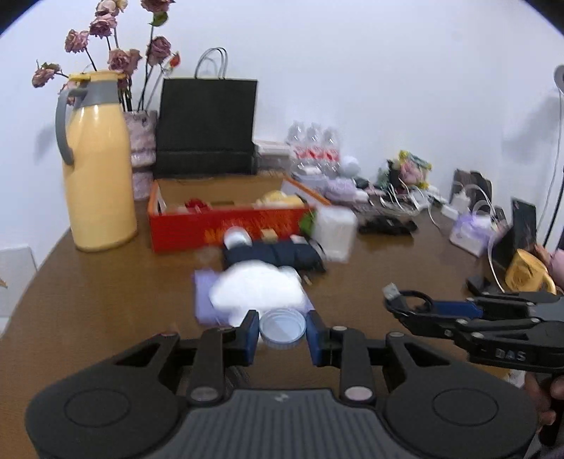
distance camera the spot at 189,267
About 374 millimeters.
Check whether the distance from the camera to the spot at 93,334 exceeds 93 millimeters. Return a boolean.
True
Of the spot at 243,270 and the spot at 349,264, which has the smaller depth?
The spot at 243,270.
Checking: how far is the spot at 182,290 from my camera right now?
About 324 millimeters.
Is the spot at 276,98 further back in the scene than the spot at 154,369? Return a boolean.
True
What distance is there between the spot at 189,267 and the spot at 243,270?
About 97 millimeters.
Calculate the distance from the spot at 154,369 to the spot at 93,334.
About 246 millimeters.
I'd like to know the distance between the spot at 349,264 and the spot at 182,290.
About 269 millimeters.
